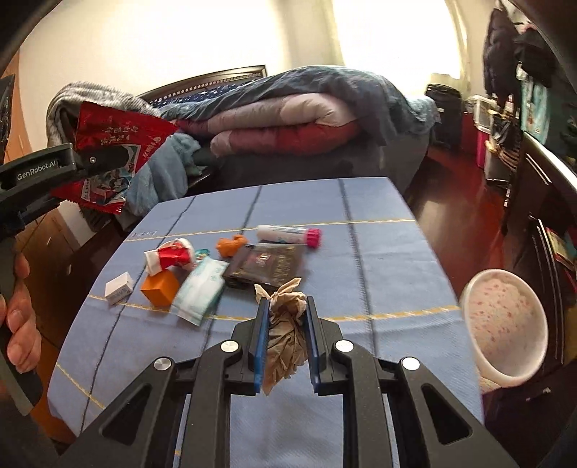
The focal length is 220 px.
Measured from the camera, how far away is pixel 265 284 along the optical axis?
22.9 cm

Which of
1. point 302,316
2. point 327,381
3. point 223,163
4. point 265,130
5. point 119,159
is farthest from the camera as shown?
point 223,163

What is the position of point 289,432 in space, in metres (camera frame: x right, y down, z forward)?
(0.004, 0.148, 0.130)

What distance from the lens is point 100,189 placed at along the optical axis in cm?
13.5

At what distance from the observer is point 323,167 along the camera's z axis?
52.5 cm

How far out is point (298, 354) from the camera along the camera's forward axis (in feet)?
0.324

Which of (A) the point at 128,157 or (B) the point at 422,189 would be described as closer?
(A) the point at 128,157

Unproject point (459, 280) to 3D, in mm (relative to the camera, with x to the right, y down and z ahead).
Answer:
(760, 144, 731)

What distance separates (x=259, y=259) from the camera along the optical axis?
0.818 feet

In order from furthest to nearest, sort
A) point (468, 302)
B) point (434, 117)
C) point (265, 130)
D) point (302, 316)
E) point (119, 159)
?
1. point (434, 117)
2. point (265, 130)
3. point (468, 302)
4. point (119, 159)
5. point (302, 316)

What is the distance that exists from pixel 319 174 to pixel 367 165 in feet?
0.413

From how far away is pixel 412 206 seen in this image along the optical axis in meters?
1.149

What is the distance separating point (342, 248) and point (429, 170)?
176.5cm

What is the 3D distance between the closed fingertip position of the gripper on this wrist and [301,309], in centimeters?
2.5

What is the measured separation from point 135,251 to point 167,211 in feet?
0.455

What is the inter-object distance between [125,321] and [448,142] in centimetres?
285.8

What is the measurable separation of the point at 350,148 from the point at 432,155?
6.196 ft

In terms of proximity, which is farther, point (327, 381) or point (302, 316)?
point (302, 316)

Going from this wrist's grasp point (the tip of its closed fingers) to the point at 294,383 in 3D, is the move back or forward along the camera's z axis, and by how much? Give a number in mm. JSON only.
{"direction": "forward", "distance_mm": 35}

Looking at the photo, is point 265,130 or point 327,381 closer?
point 327,381

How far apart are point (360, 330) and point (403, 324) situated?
0.145 ft

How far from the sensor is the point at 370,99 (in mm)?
381

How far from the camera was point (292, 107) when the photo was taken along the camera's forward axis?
0.468m

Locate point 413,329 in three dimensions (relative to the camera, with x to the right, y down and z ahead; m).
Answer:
(0.124, 0.079, 0.177)

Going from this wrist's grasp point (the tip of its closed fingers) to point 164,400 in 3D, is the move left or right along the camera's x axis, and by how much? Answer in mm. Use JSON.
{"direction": "left", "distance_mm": 36}

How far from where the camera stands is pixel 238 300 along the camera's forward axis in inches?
9.57

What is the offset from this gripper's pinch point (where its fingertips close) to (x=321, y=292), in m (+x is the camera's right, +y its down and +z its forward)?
(0.038, 0.012, 0.103)
